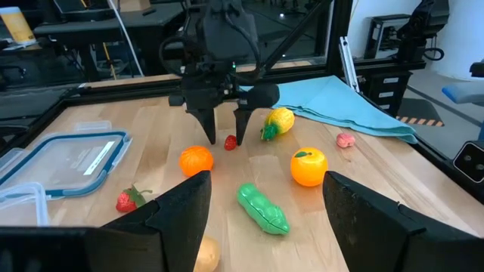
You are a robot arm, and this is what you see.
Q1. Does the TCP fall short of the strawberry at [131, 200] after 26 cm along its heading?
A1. No

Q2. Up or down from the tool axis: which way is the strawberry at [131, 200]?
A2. Down

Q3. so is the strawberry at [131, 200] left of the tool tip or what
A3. Yes

